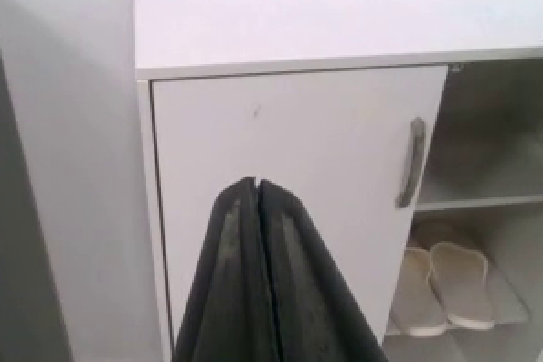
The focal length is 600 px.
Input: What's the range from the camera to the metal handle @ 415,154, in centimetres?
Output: I'd say 46.2 cm.
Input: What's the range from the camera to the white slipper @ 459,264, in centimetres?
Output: I'd say 74.9 cm.
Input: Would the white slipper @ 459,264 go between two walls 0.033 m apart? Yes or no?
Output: no
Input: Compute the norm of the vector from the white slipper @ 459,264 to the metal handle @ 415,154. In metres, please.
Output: Roughly 0.343 m.
